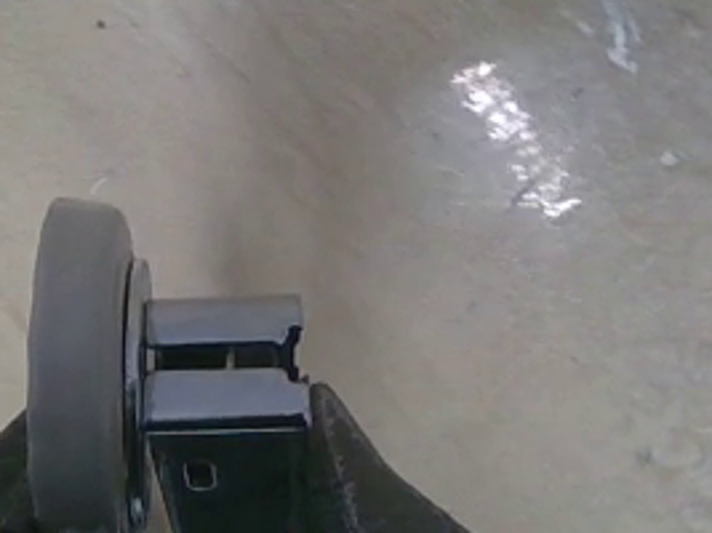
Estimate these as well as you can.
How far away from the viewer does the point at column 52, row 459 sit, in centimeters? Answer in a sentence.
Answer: The distance between the lens and the point at column 52, row 459 is 9.9 centimeters.
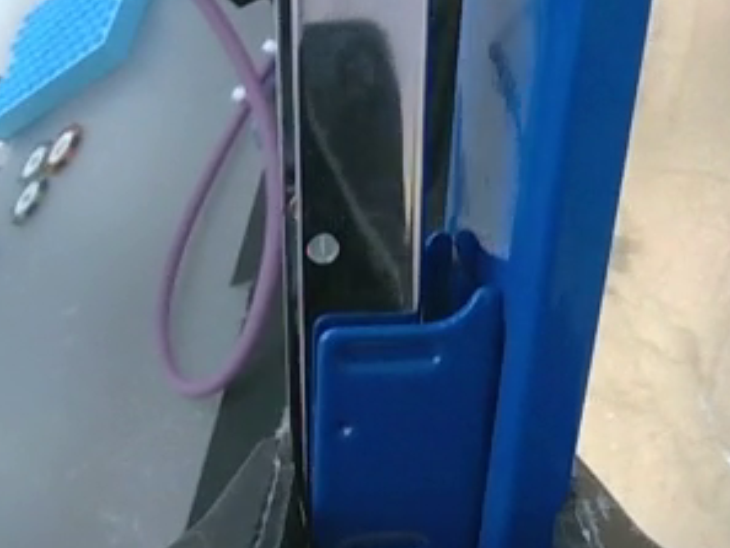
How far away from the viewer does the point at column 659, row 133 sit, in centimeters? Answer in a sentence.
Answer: The distance between the lens and the point at column 659, row 133 is 31.2 centimeters.
